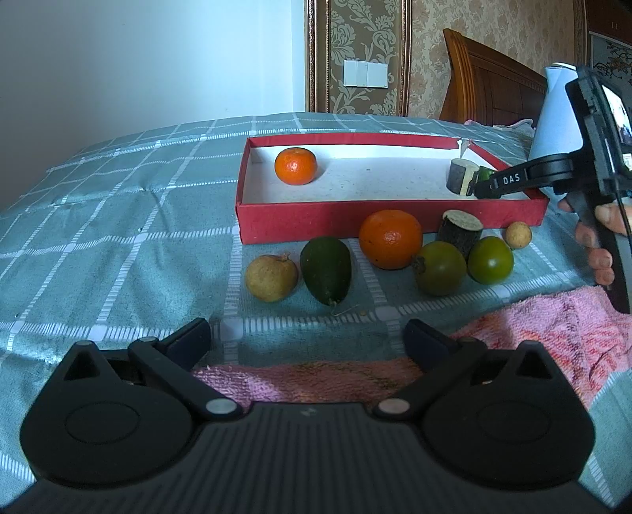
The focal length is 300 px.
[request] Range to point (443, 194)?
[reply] 11.8 inches
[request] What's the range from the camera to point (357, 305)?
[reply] 6.8 inches
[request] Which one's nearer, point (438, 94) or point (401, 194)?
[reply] Point (401, 194)
